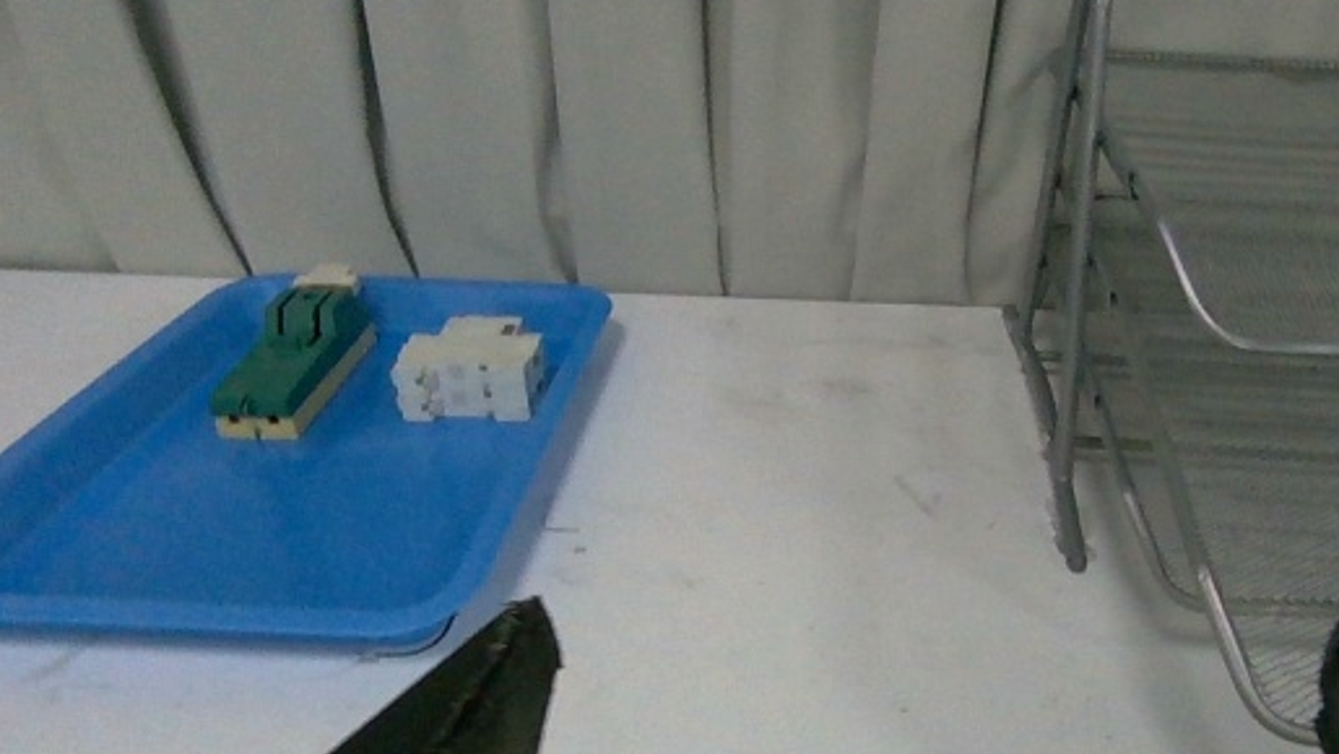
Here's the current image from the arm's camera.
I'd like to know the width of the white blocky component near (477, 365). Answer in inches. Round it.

3 in

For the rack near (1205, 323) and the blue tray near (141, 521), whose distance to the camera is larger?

the blue tray

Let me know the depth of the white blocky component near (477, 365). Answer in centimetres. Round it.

59 cm

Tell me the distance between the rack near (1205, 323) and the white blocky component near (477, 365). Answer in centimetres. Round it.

40 cm

